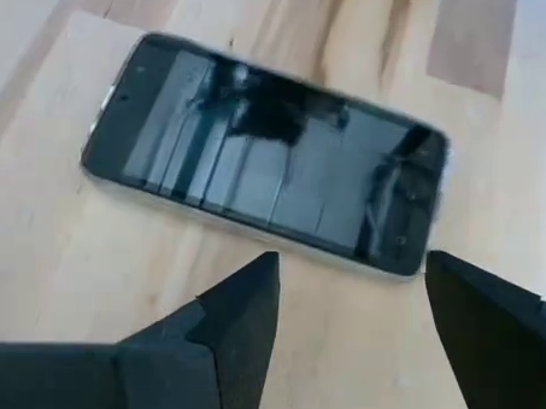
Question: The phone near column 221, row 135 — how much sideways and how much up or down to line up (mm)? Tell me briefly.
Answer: 50mm left and 25mm up in the gripper frame.

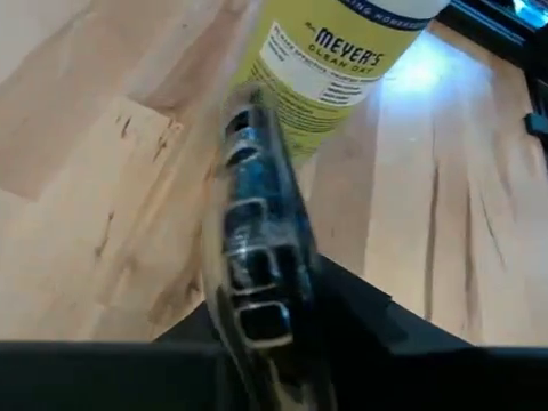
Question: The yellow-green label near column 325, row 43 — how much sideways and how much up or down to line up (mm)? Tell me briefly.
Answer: 26mm right and 69mm up in the gripper frame.

